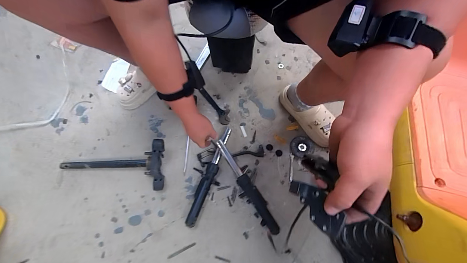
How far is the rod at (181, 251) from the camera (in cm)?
65.3
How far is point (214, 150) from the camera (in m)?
0.733
